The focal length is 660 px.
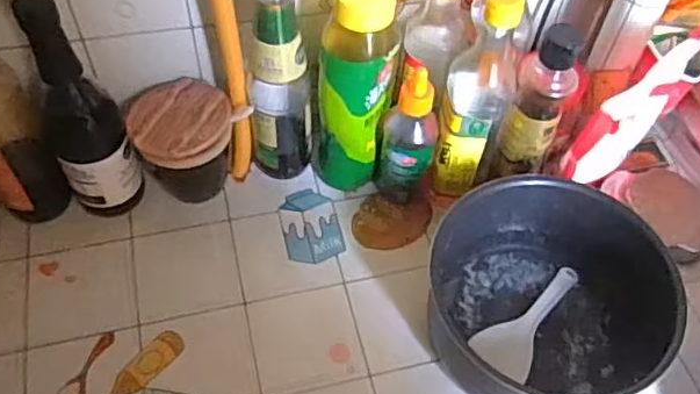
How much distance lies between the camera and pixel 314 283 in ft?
2.168

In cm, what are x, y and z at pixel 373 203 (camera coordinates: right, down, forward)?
(2.5, 0.8, 72.0)

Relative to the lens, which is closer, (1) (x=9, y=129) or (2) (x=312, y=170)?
(1) (x=9, y=129)

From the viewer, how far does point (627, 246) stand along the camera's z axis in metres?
0.608

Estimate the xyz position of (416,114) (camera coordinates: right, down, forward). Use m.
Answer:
(0.063, -0.078, 0.629)

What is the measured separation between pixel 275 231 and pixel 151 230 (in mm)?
127

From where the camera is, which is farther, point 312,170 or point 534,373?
point 312,170

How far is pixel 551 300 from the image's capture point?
641 mm

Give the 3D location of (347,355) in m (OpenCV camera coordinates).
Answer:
(-0.002, 0.148, 0.618)

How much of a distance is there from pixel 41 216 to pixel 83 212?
4.2 cm

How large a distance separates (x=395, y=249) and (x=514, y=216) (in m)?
0.127

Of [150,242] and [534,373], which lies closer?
[534,373]

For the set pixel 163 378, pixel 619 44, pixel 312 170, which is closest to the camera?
pixel 163 378

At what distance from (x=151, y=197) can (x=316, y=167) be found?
17.9 cm

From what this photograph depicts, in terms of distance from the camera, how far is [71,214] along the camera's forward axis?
2.276ft

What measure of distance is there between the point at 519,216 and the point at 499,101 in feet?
0.411

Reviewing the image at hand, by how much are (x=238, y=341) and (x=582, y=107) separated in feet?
1.443

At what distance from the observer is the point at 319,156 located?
72.5 centimetres

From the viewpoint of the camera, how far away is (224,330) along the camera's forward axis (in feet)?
2.057

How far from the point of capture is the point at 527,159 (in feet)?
2.166

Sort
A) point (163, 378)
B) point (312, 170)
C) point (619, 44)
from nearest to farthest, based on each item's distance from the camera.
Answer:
point (163, 378) < point (619, 44) < point (312, 170)

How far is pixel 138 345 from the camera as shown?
0.616 metres

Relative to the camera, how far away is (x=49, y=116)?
1.978ft
